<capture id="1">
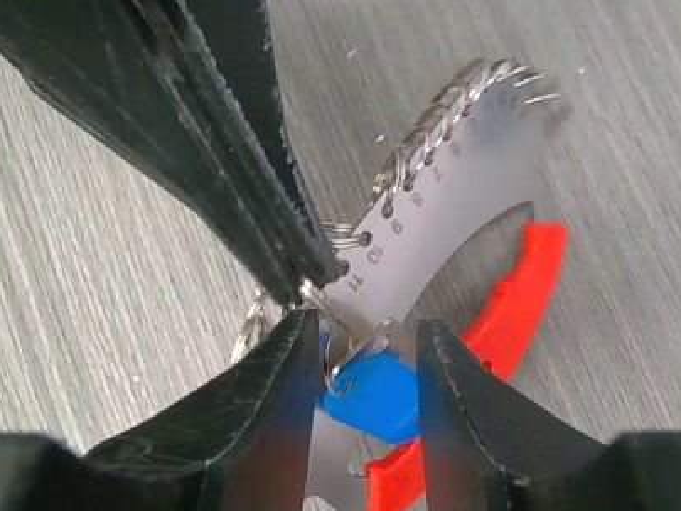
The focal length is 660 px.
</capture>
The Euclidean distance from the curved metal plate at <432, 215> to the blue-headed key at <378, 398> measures 2.4 inches.
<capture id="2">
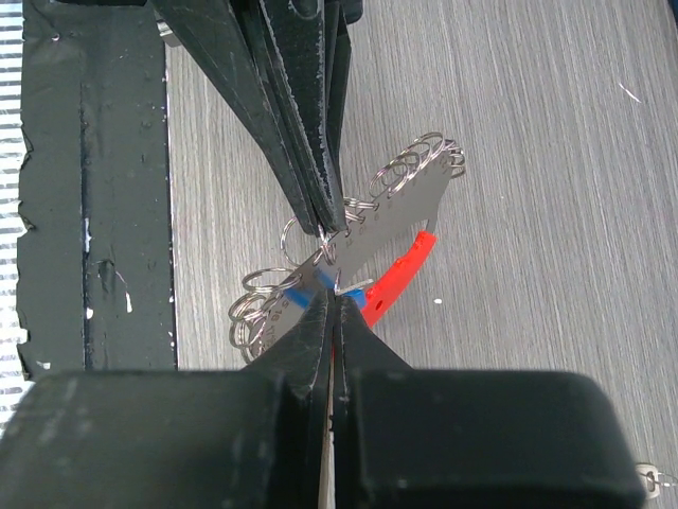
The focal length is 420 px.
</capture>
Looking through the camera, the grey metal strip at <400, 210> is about 8.7 inches away.
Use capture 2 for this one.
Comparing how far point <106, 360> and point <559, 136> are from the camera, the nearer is point <106, 360>.
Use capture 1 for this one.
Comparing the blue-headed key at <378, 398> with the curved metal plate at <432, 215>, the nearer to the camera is the blue-headed key.
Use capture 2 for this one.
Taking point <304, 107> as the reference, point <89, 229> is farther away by 6.6 inches.
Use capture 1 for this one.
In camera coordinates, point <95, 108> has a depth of 4.0 inches.
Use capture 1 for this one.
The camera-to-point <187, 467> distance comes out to 2.7 inches.
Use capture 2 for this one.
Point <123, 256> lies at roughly 11.5 inches from the camera.
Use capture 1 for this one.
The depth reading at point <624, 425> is 8.7 inches.
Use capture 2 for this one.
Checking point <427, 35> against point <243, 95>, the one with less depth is point <243, 95>.
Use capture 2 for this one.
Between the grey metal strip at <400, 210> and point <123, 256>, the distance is 7.9 inches.
